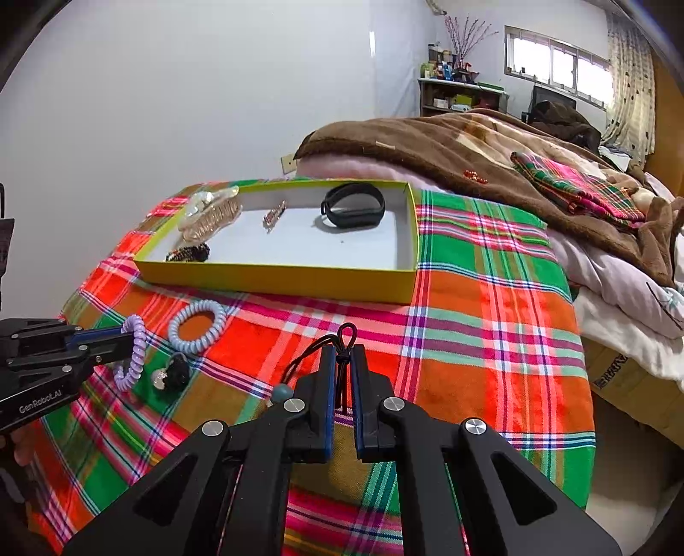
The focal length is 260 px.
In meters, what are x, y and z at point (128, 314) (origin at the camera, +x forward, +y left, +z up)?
(0.204, 0.216, -0.028)

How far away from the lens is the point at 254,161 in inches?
41.03

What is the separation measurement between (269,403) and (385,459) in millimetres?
99

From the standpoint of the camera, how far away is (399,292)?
0.595 ft

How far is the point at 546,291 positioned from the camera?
0.599 feet

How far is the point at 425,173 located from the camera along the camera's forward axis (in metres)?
0.414

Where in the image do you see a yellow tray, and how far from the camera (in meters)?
(274, 278), 0.192 meters

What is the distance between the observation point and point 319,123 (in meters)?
1.213

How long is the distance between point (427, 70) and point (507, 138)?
5.511 feet

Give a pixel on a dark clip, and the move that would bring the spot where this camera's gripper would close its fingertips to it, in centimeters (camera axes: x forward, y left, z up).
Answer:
(171, 374), offset (1.3, 11.3, -2.2)

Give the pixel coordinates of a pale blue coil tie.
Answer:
[197, 327]

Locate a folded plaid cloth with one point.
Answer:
[577, 188]

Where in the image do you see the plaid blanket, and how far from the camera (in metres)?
[470,334], 0.165 metres

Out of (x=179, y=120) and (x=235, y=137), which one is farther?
(x=235, y=137)

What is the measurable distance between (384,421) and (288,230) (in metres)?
0.234

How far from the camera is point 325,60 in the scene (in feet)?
3.312

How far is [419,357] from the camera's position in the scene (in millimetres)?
158

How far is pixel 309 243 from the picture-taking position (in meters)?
0.252

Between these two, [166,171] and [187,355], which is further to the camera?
[166,171]

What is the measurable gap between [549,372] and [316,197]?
293 millimetres

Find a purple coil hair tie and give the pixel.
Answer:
[137,355]

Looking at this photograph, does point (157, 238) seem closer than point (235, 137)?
Yes

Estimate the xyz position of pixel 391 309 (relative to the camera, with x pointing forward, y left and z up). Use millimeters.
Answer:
(188, -37, -16)
